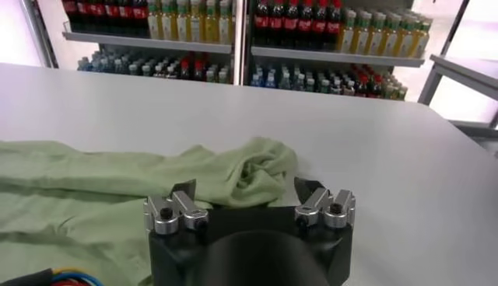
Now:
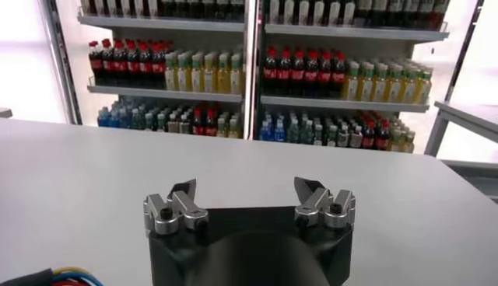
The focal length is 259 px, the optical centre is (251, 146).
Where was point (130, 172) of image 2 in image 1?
[111, 117]
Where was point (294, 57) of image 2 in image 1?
[287, 4]
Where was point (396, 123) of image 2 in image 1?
[389, 79]
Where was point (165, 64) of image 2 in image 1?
[147, 8]
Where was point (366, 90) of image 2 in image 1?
[361, 42]
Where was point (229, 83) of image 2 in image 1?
[218, 32]
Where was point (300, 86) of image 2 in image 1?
[293, 37]
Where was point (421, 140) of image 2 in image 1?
[412, 96]
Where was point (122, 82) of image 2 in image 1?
[101, 29]
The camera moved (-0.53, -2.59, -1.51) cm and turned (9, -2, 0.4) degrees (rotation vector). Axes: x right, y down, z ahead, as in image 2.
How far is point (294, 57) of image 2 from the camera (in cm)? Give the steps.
In image 1: (287, 4)
Lens distortion: small
Corrected for the turn = (287, 4) rotated by (-9, 2, -0.4) degrees = (293, 52)
Parallax in y = 52 - 57 = -5 px, too small to triangulate
Depth ~ 133.9 cm
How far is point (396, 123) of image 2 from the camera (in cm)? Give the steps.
In image 1: (389, 79)
Lens distortion: small
Corrected for the turn = (389, 79) rotated by (-9, 2, -0.4) degrees = (396, 119)
Parallax in y = 119 - 123 = -4 px, too small to triangulate
Depth ~ 149.7 cm
